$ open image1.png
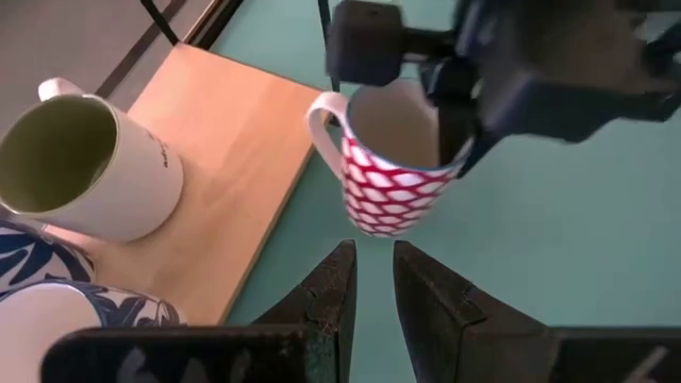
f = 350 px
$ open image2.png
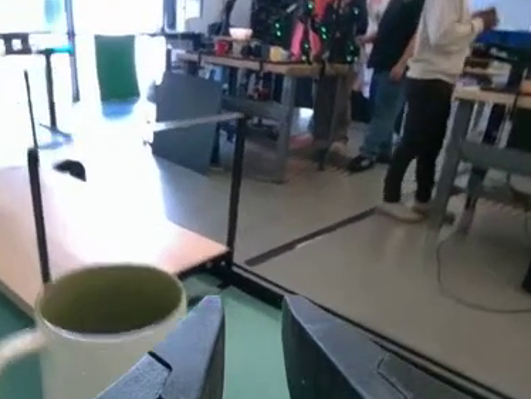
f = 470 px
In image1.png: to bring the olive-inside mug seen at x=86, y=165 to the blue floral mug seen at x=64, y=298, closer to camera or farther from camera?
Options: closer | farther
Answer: closer
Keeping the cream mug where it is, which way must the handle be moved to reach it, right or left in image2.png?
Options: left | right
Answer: right
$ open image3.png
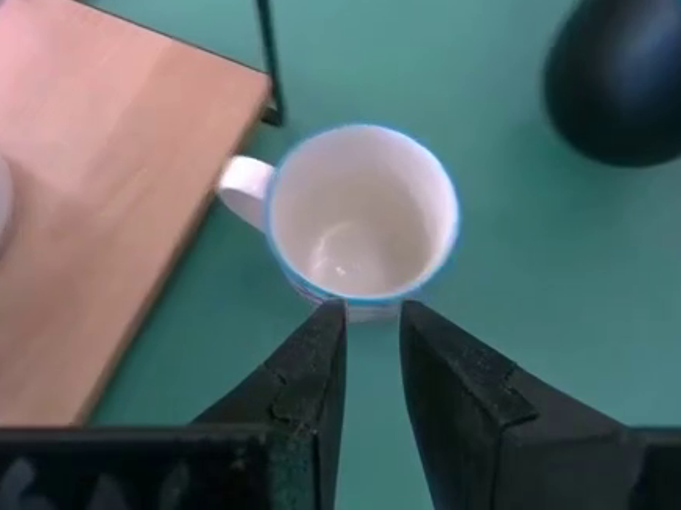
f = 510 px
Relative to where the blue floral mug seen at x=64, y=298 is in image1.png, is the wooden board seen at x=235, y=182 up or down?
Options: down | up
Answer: up
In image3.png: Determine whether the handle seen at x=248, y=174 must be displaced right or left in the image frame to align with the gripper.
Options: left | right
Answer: right
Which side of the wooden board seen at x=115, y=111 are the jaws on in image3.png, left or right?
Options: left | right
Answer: right
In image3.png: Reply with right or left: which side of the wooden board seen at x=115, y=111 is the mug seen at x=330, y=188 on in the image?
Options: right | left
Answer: right
